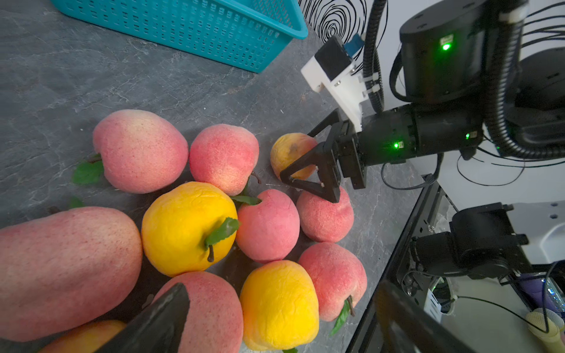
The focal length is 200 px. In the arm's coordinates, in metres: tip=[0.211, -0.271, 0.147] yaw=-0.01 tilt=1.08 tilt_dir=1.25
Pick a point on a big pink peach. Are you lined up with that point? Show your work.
Big pink peach: at (269, 221)
Going straight down, the gripper lands at: (230, 294)
Offset right in the image: about 0.029 m
Offset up in the image: about 0.059 m
Image right, in the arm's axes = (cos(yaw), sin(yaw)) = (cos(-0.01), sin(-0.01)) = (1.000, -0.010)
Image up, in the arm's axes = (-sin(yaw), cos(yaw)) = (0.010, 1.000)
Move = offset right * image right + offset up * image up = 0.029 * (1.000, -0.010) + 0.059 * (0.010, 1.000) = (0.030, 0.059) m
Target = tip + move = (0.211, -0.271) + (0.030, 0.059) = (0.241, -0.212) m
Length of the move = sqrt(0.030^2 + 0.059^2) = 0.066 m
Lined up (within 0.02 m)? 0.066 >= 0.02, so no
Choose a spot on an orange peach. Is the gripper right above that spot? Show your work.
Orange peach: at (224, 147)
Going straight down, the gripper lands at: (230, 294)
Offset right in the image: about -0.025 m
Offset up in the image: about 0.120 m
Image right, in the arm's axes = (cos(yaw), sin(yaw)) = (cos(-0.01), sin(-0.01)) = (1.000, -0.010)
Image up, in the arm's axes = (-sin(yaw), cos(yaw)) = (0.010, 1.000)
Move = offset right * image right + offset up * image up = -0.025 * (1.000, -0.010) + 0.120 * (0.010, 1.000) = (-0.024, 0.120) m
Target = tip + move = (0.211, -0.271) + (-0.024, 0.120) = (0.187, -0.151) m
Length of the move = sqrt((-0.024)^2 + 0.120^2) = 0.122 m
Lined up (within 0.02 m)? 0.122 >= 0.02, so no
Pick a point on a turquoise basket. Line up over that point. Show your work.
Turquoise basket: at (238, 33)
Going straight down, the gripper lands at: (230, 294)
Offset right in the image: about -0.032 m (as if seen from straight overhead; perspective puts the point's pixel right of the landing spot)
Offset up in the image: about 0.318 m
Image right, in the arm's axes = (cos(yaw), sin(yaw)) = (cos(-0.01), sin(-0.01)) = (1.000, -0.010)
Image up, in the arm's axes = (-sin(yaw), cos(yaw)) = (0.010, 1.000)
Move = offset right * image right + offset up * image up = -0.032 * (1.000, -0.010) + 0.318 * (0.010, 1.000) = (-0.029, 0.318) m
Target = tip + move = (0.211, -0.271) + (-0.029, 0.318) = (0.182, 0.047) m
Length of the move = sqrt((-0.029)^2 + 0.318^2) = 0.319 m
Lined up to begin with (within 0.02 m)? 0.319 >= 0.02, so no
